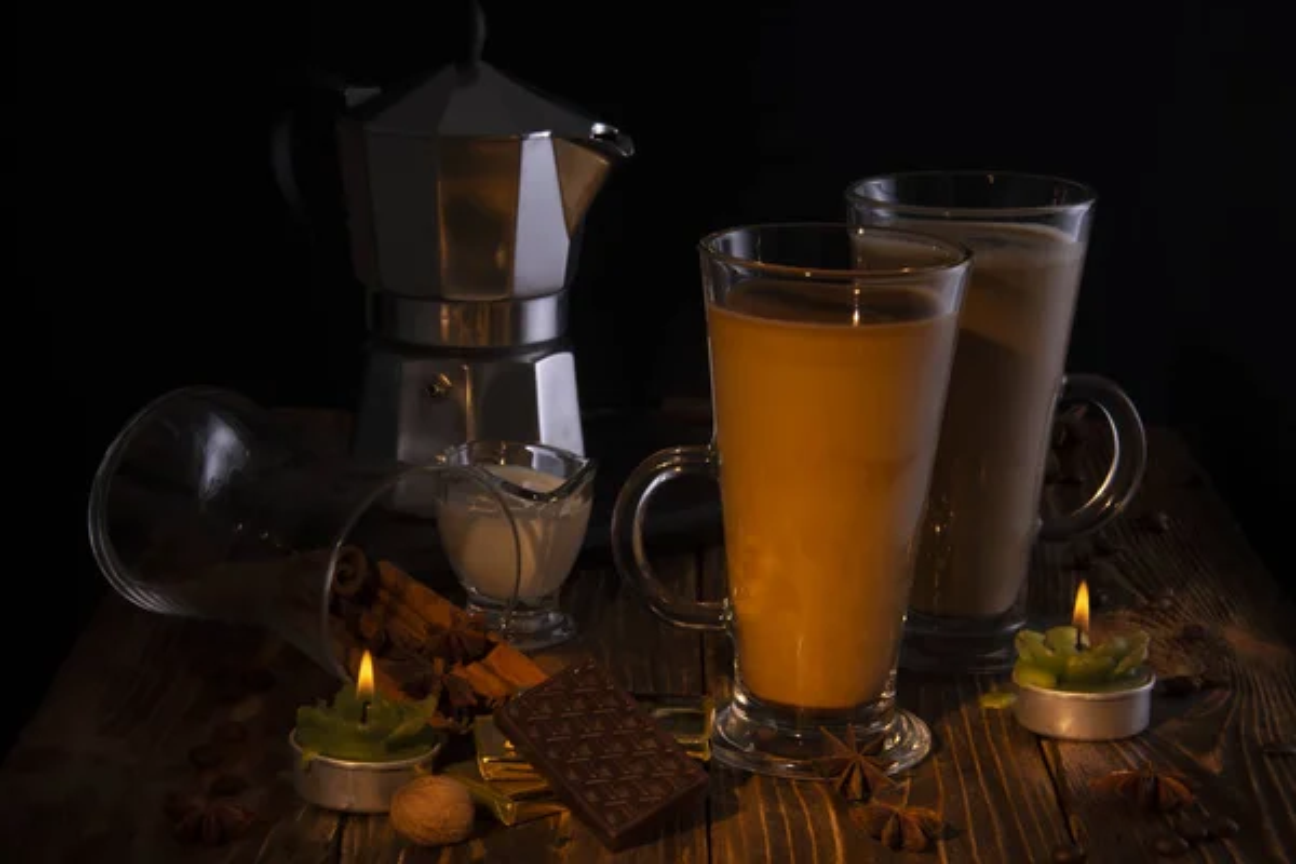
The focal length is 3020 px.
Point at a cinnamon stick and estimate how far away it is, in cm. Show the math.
Location: (420, 597)
Opposite edges: (379, 569), (459, 625)
Size in pixels = √((459 − 379)² + (625 − 569)²) = 98 px
Actual size ≈ 2.9 cm
Distance from the camera = focal length × actual size / size in pixels = 3020 × 2.9 / 98 = 89.4 cm
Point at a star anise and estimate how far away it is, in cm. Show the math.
Location: (1148, 789)
Opposite edges: (1091, 780), (1195, 798)
Size in pixels = √((1195 − 1091)² + (798 − 780)²) = 106 px
Actual size ≈ 2.8 cm
Distance from the camera = focal length × actual size / size in pixels = 3020 × 2.8 / 106 = 79.8 cm
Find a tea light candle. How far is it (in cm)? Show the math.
Location: (1083, 681)
Opposite edges: (1016, 666), (1150, 698)
Size in pixels = √((1150 − 1016)² + (698 − 666)²) = 138 px
Actual size ≈ 3.9 cm
Distance from the camera = focal length × actual size / size in pixels = 3020 × 3.9 / 138 = 85.3 cm
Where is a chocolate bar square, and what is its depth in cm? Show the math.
Location: (601, 754)
Opposite edges: (525, 692), (672, 811)
Size in pixels = √((672 − 525)² + (811 − 692)²) = 189 px
Actual size ≈ 5.0 cm
Distance from the camera = focal length × actual size / size in pixels = 3020 × 5.0 / 189 = 79.9 cm
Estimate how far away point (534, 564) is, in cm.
92.2
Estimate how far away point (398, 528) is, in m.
1.01
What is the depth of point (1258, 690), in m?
0.89
